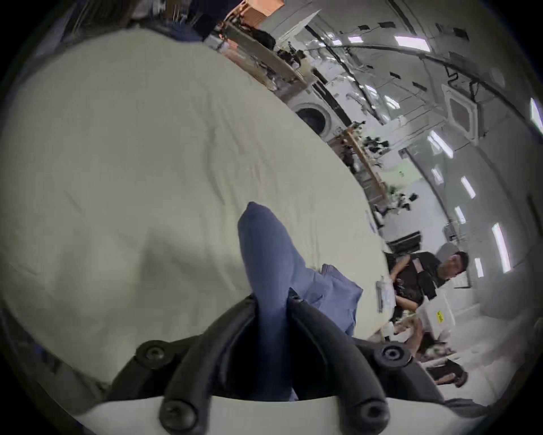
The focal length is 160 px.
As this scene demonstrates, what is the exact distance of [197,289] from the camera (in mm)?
181

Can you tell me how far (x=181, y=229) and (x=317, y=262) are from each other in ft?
1.013

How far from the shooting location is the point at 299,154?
1.944 feet

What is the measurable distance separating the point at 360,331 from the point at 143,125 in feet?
2.595

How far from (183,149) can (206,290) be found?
9.05 inches

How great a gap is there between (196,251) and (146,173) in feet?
0.448

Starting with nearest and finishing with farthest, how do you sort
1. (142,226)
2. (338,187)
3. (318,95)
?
1. (142,226)
2. (338,187)
3. (318,95)

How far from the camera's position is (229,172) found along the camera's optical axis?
0.968ft

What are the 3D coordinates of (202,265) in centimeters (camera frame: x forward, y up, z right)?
(19.9, -6.4, -9.3)

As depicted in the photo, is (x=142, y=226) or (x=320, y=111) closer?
(x=142, y=226)

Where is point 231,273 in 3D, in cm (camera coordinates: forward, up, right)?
(22.4, -8.2, -6.0)

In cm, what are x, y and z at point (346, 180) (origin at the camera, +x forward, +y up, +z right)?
(100.7, 25.3, 50.7)

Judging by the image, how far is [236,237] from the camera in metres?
0.253

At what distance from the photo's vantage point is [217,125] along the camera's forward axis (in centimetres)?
32.3

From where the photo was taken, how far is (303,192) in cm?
47.3

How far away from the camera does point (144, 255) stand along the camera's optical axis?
0.152m

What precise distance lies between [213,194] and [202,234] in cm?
7.4

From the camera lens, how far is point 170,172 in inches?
8.27

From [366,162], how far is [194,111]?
2.015m

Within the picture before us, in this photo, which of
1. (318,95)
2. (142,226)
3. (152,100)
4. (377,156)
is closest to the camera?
(142,226)

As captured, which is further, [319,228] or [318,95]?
[318,95]

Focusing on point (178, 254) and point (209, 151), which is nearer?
point (178, 254)

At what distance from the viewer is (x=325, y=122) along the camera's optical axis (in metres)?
1.350
